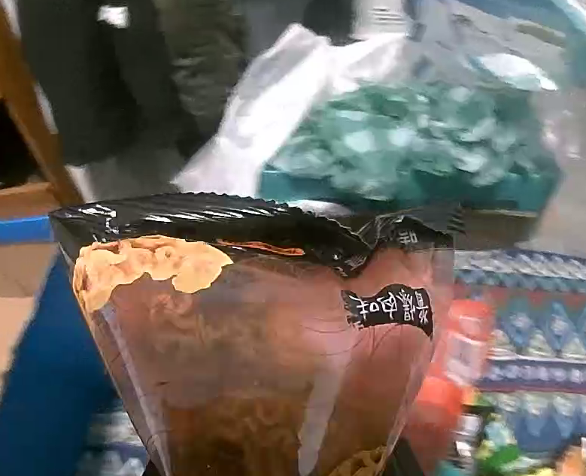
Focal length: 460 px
From this vantage point, how far off is the surface at 177,33?

47.1 cm.

Looking at this photo, what's the depth of the orange snack bag near 258,417?

8.7 cm.

From the camera, how far is the surface at 390,73?

57.7 cm.

